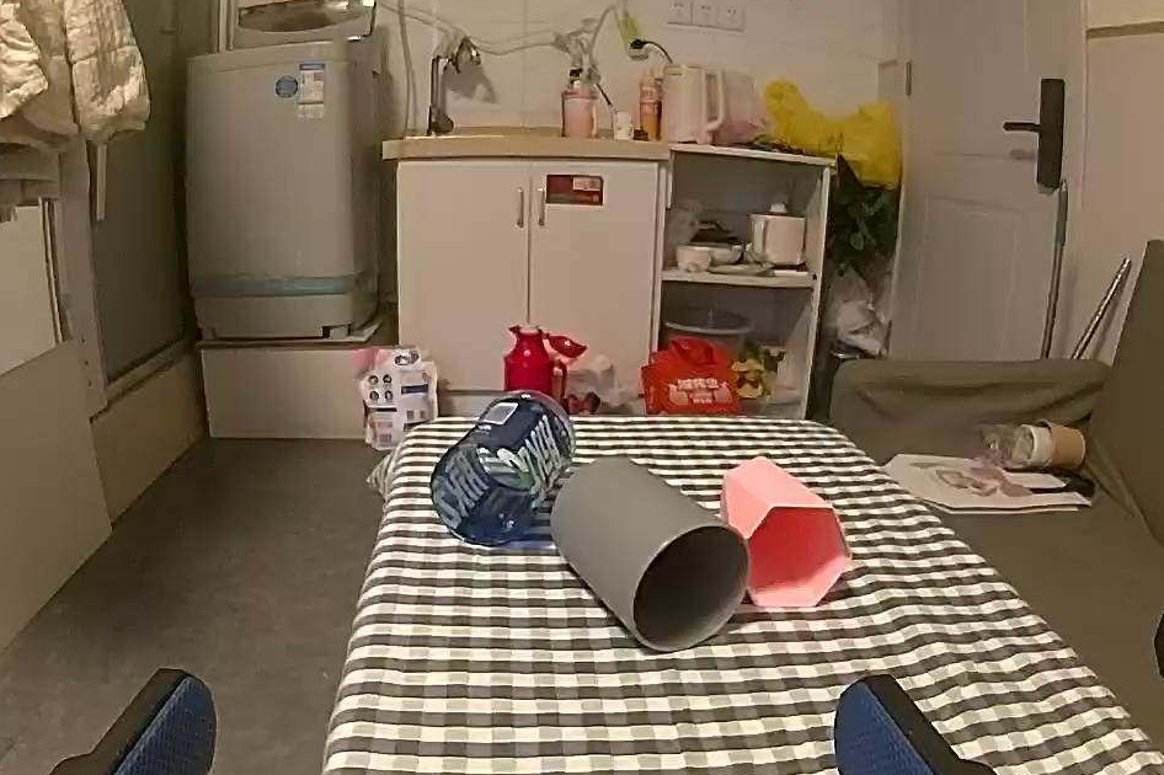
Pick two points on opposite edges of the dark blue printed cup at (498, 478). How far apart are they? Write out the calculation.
Physical size ≈ 10.7 cm
Opposite edges: (451, 531), (562, 409)
Size in pixels = √((562 - 451)² + (531 - 409)²) = 165 px
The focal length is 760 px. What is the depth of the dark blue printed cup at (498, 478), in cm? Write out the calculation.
Distance from the camera = focal length · physical size / size in pixels = 760 · 10.7 / 165 = 49.3 cm
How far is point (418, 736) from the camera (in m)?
0.308
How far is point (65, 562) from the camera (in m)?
1.292
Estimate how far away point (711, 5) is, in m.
2.013
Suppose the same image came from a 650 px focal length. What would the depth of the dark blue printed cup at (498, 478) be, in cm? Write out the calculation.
Distance from the camera = focal length · physical size / size in pixels = 650 · 10.7 / 165 = 42.2 cm
